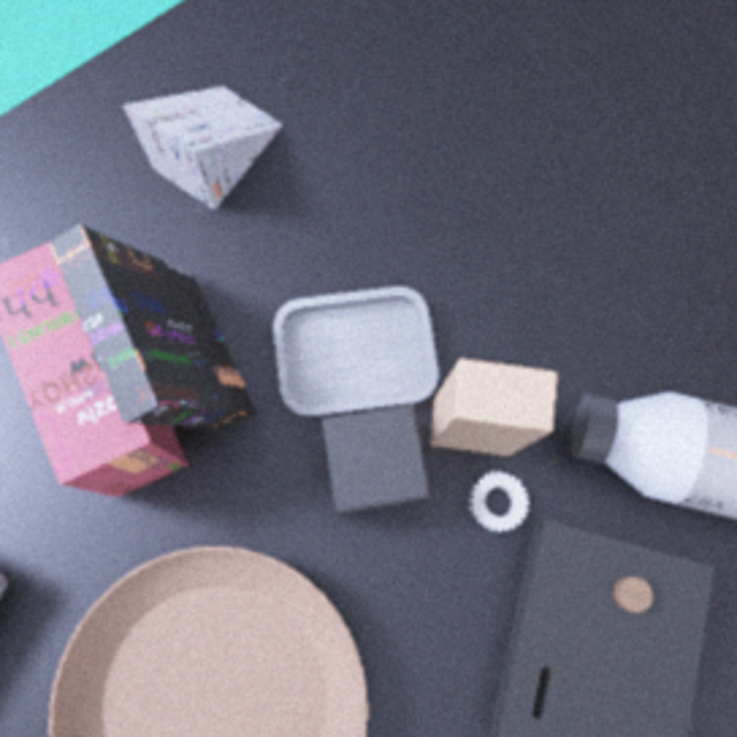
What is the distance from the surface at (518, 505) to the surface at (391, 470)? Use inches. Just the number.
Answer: 2.9
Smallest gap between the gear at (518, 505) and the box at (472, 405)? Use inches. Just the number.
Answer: 0.4
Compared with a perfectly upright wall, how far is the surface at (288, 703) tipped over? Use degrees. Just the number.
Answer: 90
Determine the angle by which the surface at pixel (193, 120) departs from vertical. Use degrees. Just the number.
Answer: 43
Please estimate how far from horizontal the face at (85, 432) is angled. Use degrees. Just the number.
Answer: 0
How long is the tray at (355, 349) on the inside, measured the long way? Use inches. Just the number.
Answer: 2.7
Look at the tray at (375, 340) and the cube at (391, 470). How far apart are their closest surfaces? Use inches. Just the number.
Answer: 0.2
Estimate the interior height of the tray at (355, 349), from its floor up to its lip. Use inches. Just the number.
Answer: 0.4
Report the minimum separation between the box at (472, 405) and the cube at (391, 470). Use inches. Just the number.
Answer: 0.4
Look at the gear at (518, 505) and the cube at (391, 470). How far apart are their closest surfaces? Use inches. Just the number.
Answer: 0.9
